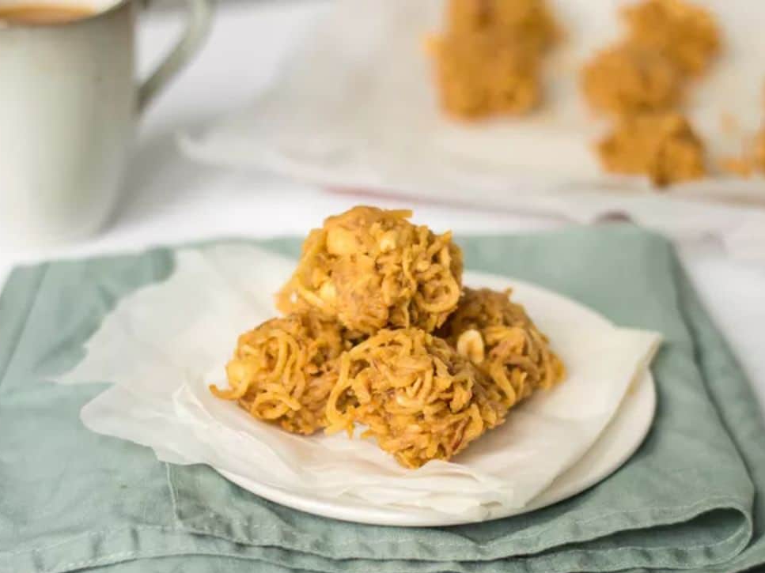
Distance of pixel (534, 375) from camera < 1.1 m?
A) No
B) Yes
B
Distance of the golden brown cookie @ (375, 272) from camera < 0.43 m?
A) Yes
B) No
B
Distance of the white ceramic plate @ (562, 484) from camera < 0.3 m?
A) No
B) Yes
A
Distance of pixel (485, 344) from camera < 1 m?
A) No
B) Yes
B
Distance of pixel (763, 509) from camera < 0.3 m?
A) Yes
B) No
B
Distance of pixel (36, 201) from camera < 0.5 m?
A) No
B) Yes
A
